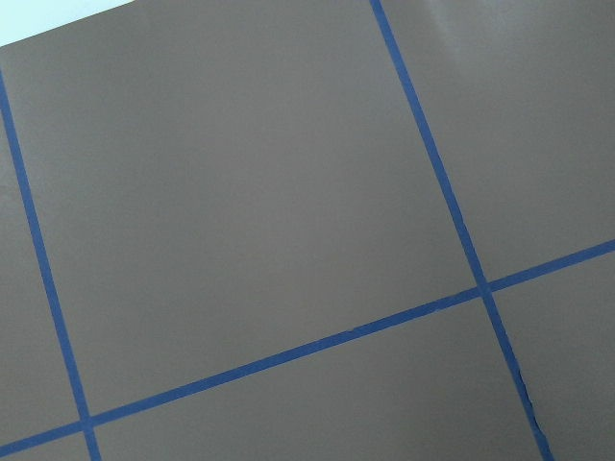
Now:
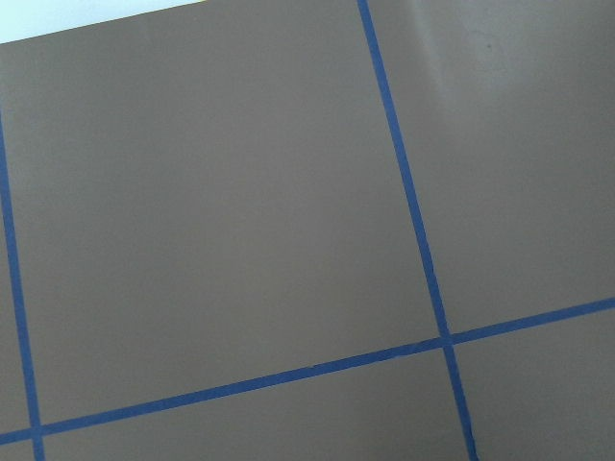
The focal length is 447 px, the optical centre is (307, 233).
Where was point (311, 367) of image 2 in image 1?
[351, 330]
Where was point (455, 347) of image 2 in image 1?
[493, 294]
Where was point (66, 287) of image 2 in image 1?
[98, 279]
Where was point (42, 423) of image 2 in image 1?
[91, 414]
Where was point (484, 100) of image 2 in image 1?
[495, 42]
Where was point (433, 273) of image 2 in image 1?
[463, 223]
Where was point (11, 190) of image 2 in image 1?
[31, 190]
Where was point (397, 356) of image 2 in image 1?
[436, 310]
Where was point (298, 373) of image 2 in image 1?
[338, 337]
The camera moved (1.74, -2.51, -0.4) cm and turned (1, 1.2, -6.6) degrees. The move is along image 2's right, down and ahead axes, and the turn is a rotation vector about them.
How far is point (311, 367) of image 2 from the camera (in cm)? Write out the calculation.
Same point in image 1: (351, 330)
Lens distortion: small
With the camera's turn undone = (351, 330) rotated by (-1, -1.2, 6.6) degrees = (330, 342)
Parallax in y = 342 - 367 = -25 px
Pixels from centre = 342 - 233 = 109 px
Depth = (focal length · move down - pixels from centre · move ahead) / parallax = (447 · (-2.51) - 109 · (-0.4)) / (-25) = (-1121.97 - (-43.6)) / (-25) = -1078.37 / (-25) = 43.1 cm
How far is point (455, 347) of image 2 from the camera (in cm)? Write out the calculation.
Same point in image 1: (493, 294)
Lens distortion: small
With the camera's turn undone = (493, 294) rotated by (-1, -1.2, 6.6) degrees = (474, 322)
Parallax in y = 322 - 347 = -25 px
Pixels from centre = 322 - 233 = 89 px
Depth = (focal length · move down - pixels from centre · move ahead) / parallax = (447 · (-2.51) - 89 · (-0.4)) / (-25) = (-1121.97 - (-35.6)) / (-25) = -1086.37 / (-25) = 43.5 cm
